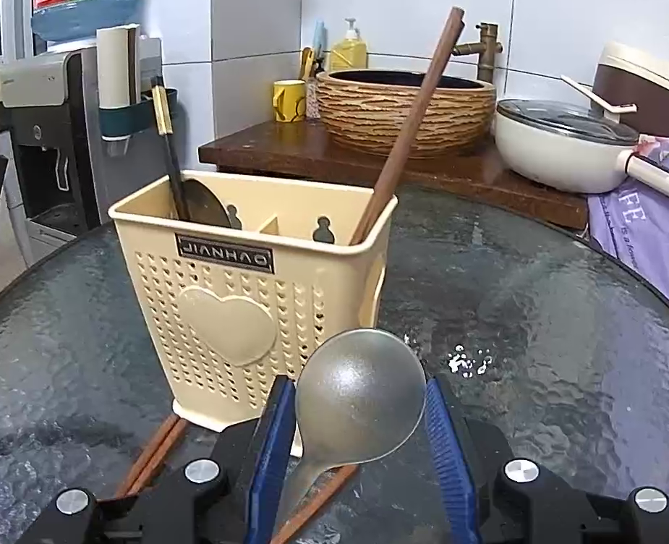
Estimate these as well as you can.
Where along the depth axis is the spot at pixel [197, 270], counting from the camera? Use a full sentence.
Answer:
Along the camera's viewing axis, the spot at pixel [197, 270] is 21.1 centimeters out.
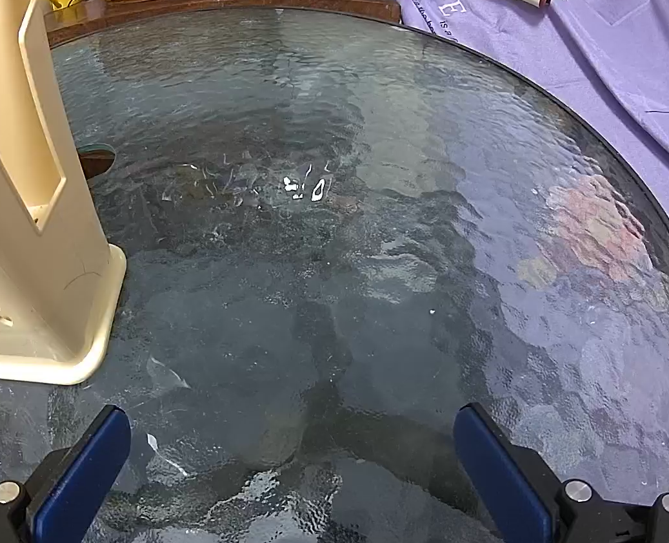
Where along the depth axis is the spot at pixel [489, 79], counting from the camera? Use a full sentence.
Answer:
Along the camera's viewing axis, the spot at pixel [489, 79] is 31.6 centimeters out.
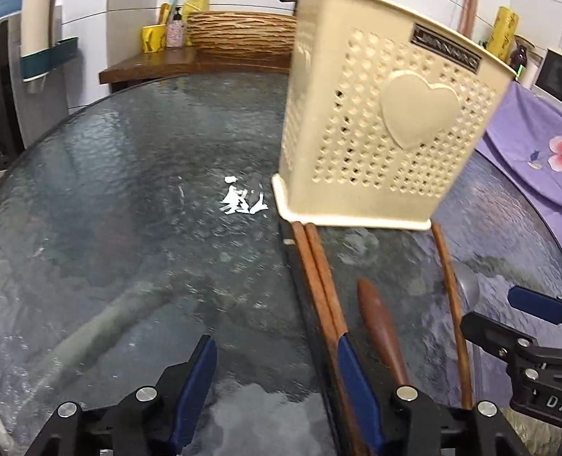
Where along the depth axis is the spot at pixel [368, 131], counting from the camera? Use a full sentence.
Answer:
Along the camera's viewing axis, the spot at pixel [368, 131] is 15.5 centimeters out.
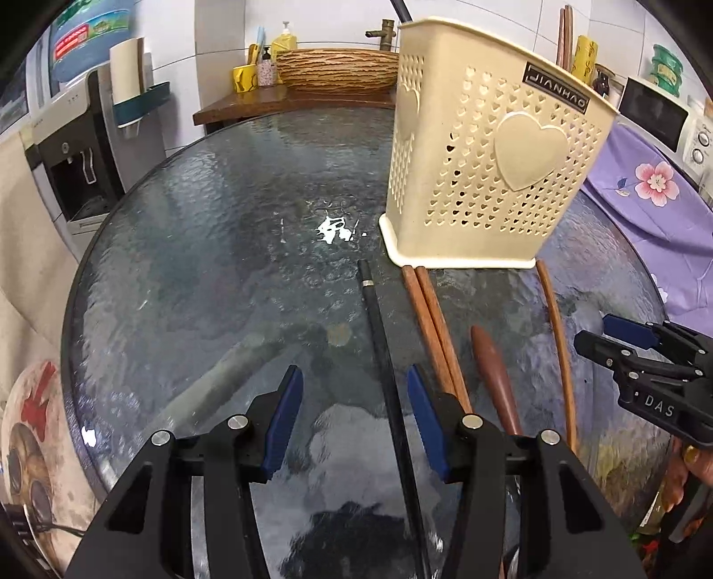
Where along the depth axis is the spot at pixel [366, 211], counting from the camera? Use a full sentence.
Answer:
Along the camera's viewing axis, the spot at pixel [366, 211] is 22.8 centimeters out.
